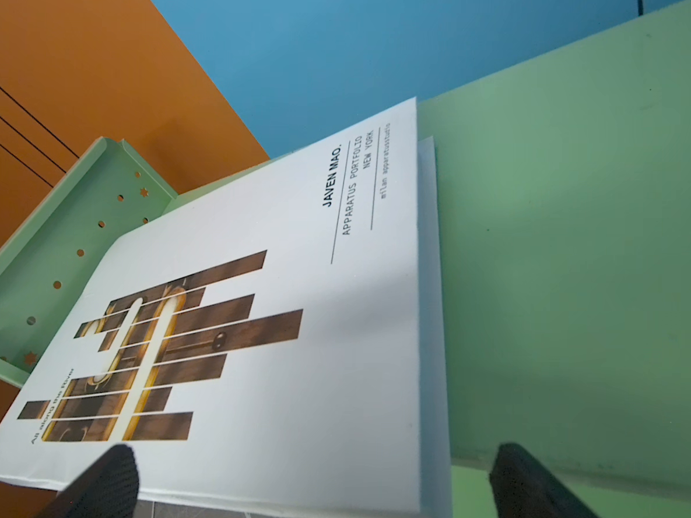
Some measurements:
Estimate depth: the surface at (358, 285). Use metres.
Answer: Close to 0.146 m.
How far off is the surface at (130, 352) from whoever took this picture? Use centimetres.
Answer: Roughly 20.2 cm from the viewpoint.
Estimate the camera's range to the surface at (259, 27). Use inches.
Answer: Around 12.4 in.
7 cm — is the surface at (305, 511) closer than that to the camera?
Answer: No.
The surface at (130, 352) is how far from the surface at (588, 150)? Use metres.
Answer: ~0.233 m
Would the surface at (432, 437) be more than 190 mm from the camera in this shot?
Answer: No.
